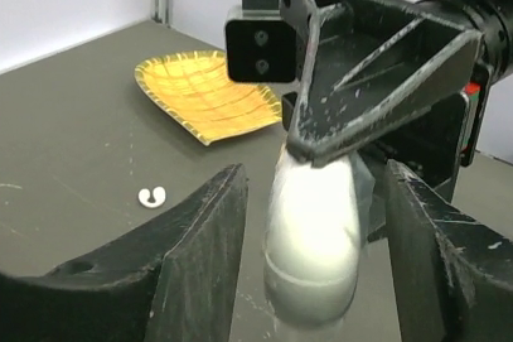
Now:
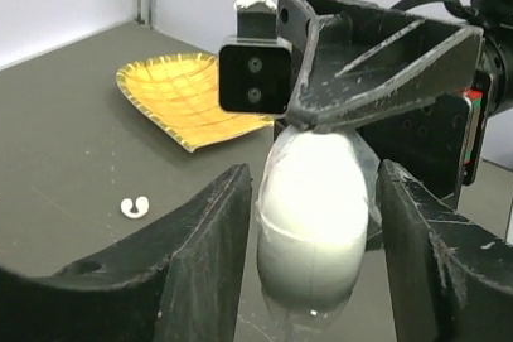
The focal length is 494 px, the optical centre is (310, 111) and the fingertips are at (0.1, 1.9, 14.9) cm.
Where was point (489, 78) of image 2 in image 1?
[488, 67]
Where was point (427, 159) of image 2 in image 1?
[427, 145]
